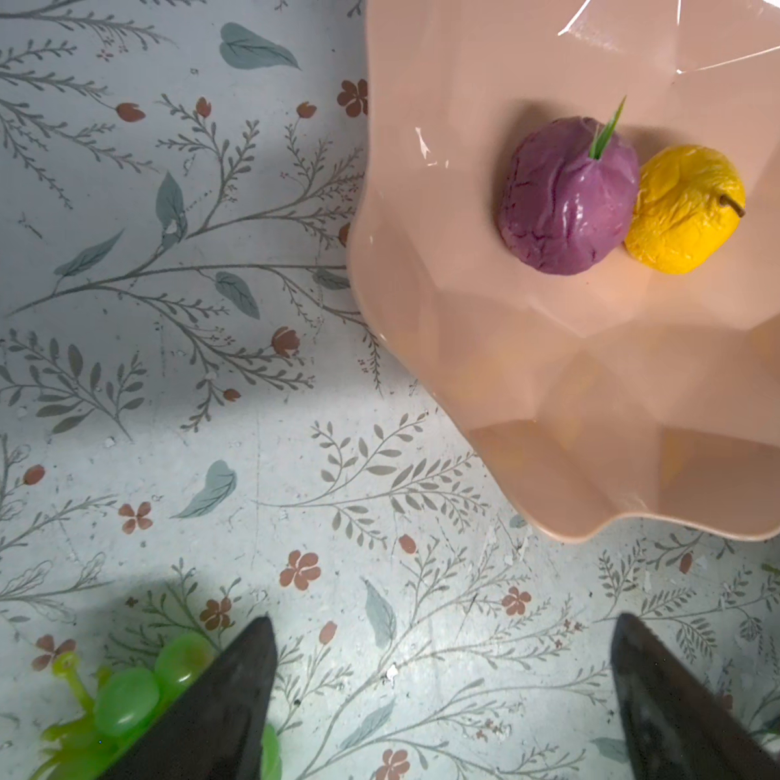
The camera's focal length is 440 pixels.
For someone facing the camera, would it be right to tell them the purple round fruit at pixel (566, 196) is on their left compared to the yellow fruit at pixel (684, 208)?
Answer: no
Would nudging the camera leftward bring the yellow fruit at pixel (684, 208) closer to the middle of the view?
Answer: no
